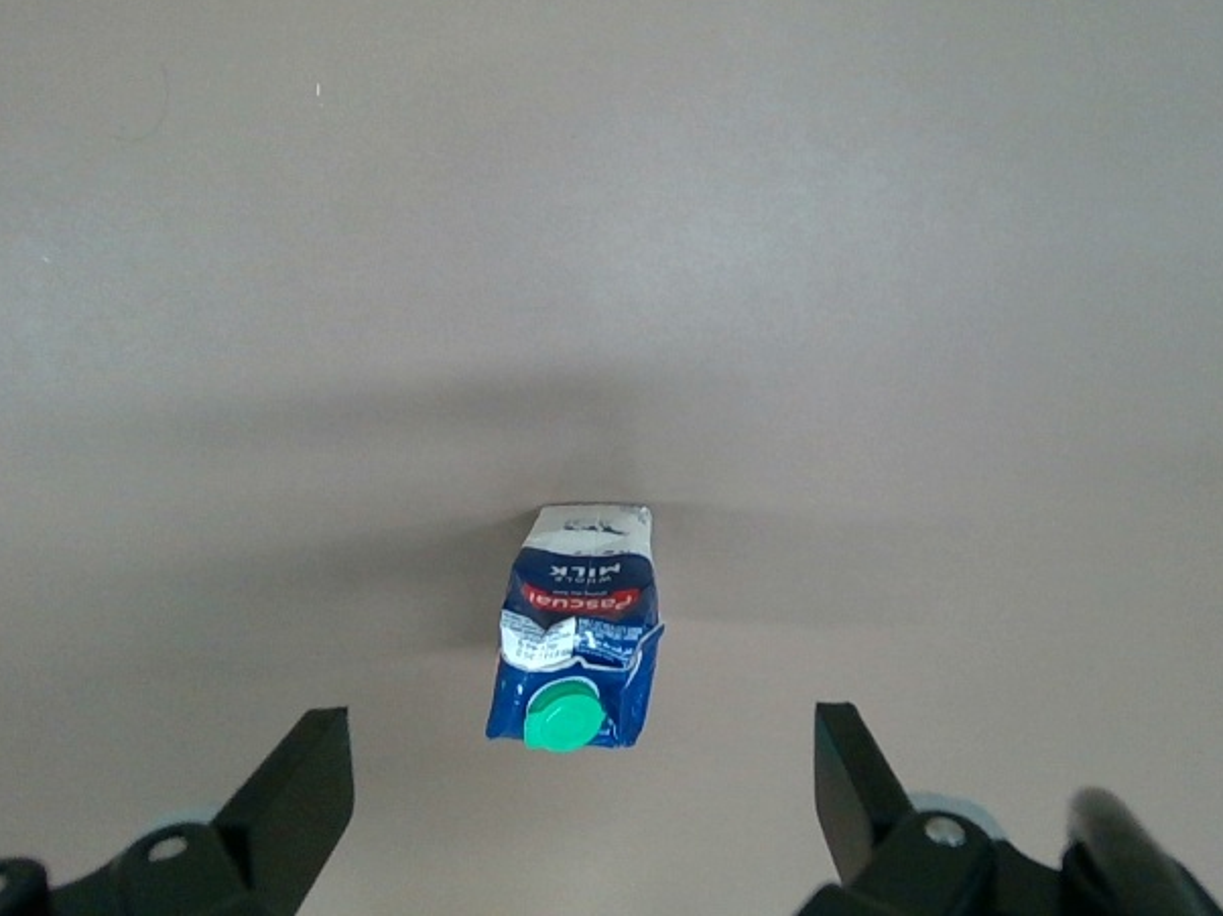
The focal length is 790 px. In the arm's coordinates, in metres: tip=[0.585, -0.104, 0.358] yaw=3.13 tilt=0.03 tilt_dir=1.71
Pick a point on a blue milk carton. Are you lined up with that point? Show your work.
Blue milk carton: pixel (582, 626)
Spot straight below the gripper: (610, 443)
Error right in the image ≈ -0.010 m
Error up in the image ≈ -0.054 m
Image right, in the arm's axes = (cos(yaw), sin(yaw)) = (cos(3.13), sin(3.13)) = (-1.000, 0.012)
Image up, in the arm's axes = (-sin(yaw), cos(yaw)) = (-0.012, -1.000)
Move = error right × image right + error up × image up = -0.010 × (-1.000, 0.012) + (-0.054) × (-0.012, -1.000) = (0.011, 0.054) m
New position = tip + move = (0.585, -0.104) + (0.011, 0.054) = (0.596, -0.050) m
Length of the move = √(0.011² + 0.054²) = 0.055 m
Lined up (within 0.02 m)? 0.055 ≥ 0.02, so no
